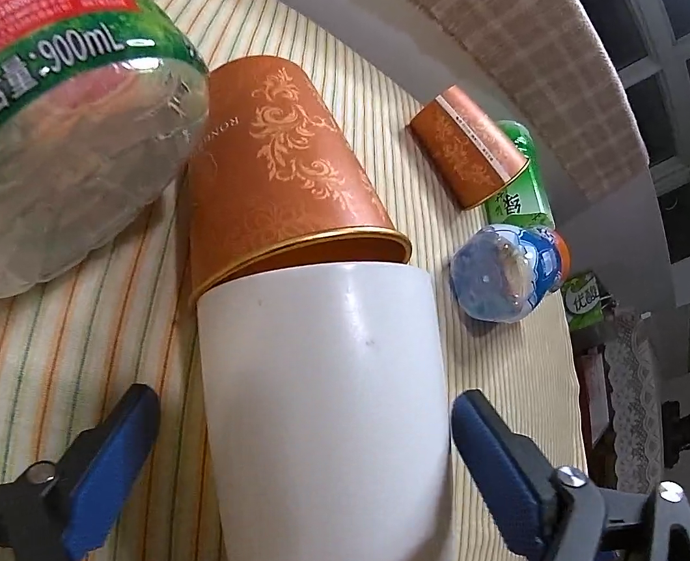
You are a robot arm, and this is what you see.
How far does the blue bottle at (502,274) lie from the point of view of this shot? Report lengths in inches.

9.3 inches

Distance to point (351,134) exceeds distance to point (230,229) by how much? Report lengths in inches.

5.5 inches

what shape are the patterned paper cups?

They're tapered cylinders, wider at the rim than at the base.

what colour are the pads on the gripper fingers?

The pads are dark blue.

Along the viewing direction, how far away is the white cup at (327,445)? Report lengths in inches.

3.2 inches

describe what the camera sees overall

A white cup sits between the gripper's two blue-padded fingers, with a patterned orange-brown paper cup right behind it. A big clear bottle with a green and red label is on the left, and another paper cup and some smaller bottles lie on the right. Everything rests on a striped cloth.

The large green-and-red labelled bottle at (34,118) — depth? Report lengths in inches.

1.7 inches

